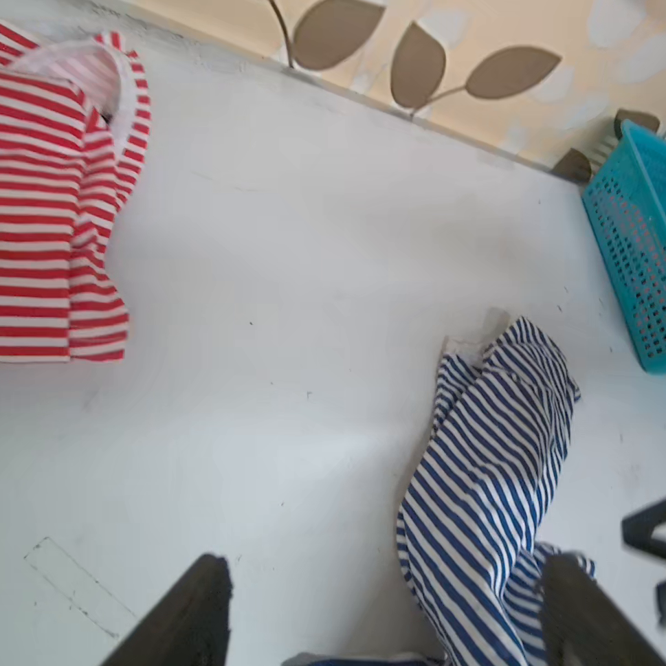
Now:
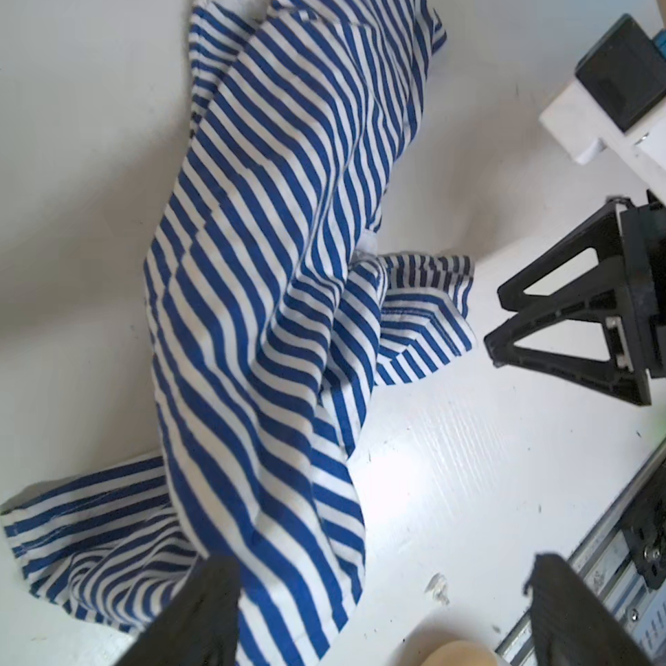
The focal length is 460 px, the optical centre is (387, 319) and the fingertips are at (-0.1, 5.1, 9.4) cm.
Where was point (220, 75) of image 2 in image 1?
[456, 396]
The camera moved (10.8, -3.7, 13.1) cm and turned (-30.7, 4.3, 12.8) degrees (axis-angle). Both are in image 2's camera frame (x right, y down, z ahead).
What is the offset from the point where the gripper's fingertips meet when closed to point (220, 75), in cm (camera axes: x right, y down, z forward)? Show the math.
Match in image 1: (456, 396)
Lens distortion: small
With the camera's turn undone = (456, 396) rotated by (30.7, -4.3, -12.8) degrees = (411, 128)
Shift in x = 411 - 220 = 191 px
Pixels from centre = 411 - 387 = 24 px
Depth = (focal length × move right - pixels from centre × move ahead) / shift = (460 × 10.8 - 24 × 13.1) / 191 = (4968 - 314.4) / 191 = 4653.6 / 191 = 24.4 cm
Right of the camera ≈ -8.9 cm
Down from the camera ≈ -12.1 cm
Offset = (right, down, depth) - fingertips = (-8.9, -12.1, 24.4) - (-0.1, 5.1, 9.4) = (-8.8, -17.2, 15.0) cm
If I closed now, would that point be between the fingertips? no
